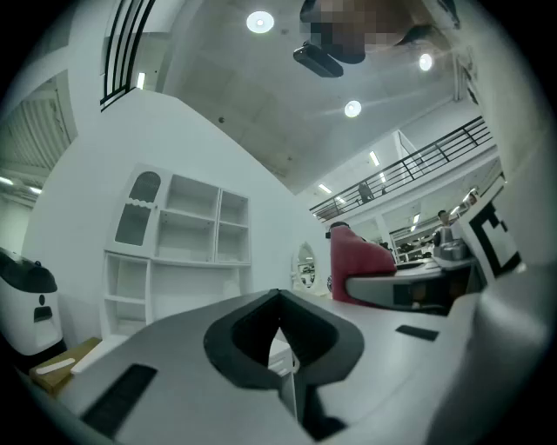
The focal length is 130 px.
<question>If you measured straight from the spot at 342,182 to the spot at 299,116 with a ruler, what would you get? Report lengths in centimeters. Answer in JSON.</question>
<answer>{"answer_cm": 294.1}</answer>
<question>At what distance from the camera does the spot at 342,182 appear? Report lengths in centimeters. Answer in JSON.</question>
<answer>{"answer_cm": 479.3}</answer>
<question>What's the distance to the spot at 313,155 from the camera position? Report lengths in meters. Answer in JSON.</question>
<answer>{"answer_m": 4.577}</answer>
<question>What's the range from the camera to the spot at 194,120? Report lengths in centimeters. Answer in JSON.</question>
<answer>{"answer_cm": 144.8}</answer>
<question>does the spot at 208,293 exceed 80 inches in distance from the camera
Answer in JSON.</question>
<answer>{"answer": false}</answer>
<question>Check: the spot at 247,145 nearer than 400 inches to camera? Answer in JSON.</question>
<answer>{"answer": true}</answer>
